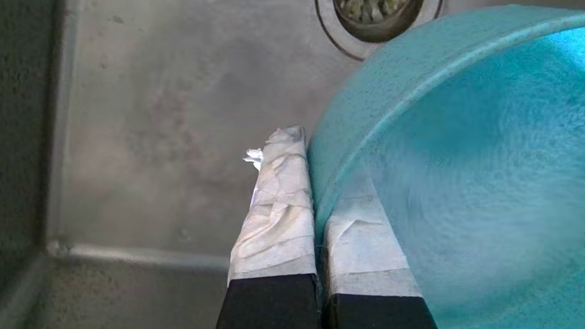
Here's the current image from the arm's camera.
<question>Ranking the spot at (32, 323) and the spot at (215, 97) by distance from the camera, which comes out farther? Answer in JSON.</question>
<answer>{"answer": "spot at (215, 97)"}</answer>
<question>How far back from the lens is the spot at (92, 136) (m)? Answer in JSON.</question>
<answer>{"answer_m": 0.305}</answer>
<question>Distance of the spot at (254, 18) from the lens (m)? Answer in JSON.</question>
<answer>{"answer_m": 0.316}</answer>
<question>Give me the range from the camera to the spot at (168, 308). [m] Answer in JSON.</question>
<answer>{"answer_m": 0.306}</answer>
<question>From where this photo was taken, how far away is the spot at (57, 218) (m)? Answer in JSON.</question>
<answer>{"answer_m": 0.315}</answer>
